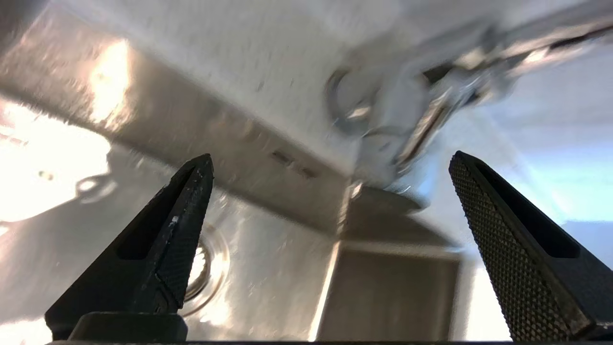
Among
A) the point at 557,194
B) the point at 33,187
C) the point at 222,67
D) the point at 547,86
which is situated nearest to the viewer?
the point at 222,67

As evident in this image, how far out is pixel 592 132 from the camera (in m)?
0.273

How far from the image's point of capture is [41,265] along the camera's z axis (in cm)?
30.1

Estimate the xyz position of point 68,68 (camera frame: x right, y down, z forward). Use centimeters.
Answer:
(-15.8, -7.2, 20.3)

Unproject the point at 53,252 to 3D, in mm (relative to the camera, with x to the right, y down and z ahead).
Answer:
(-254, 74, 308)

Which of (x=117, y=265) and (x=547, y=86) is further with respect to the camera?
(x=547, y=86)

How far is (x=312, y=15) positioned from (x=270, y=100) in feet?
0.212

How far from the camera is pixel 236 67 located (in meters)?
0.188

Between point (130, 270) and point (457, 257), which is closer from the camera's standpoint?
point (130, 270)

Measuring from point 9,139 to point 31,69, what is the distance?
12.0cm

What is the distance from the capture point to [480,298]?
361 millimetres

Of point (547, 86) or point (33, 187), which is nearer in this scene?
point (547, 86)

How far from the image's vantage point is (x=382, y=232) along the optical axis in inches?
16.55

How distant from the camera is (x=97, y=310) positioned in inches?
2.46

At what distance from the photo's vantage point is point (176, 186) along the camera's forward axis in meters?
0.098

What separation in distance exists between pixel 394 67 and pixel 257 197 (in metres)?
0.269

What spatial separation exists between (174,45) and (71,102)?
0.162 m

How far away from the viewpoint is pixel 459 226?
1.172 feet

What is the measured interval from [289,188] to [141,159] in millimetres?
178

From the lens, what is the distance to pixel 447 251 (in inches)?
14.53

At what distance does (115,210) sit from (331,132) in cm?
26.9

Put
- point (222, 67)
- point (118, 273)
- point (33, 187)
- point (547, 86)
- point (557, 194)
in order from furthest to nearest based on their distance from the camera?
point (557, 194)
point (33, 187)
point (547, 86)
point (222, 67)
point (118, 273)

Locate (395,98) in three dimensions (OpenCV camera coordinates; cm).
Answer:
(4.5, -4.1, 16.3)
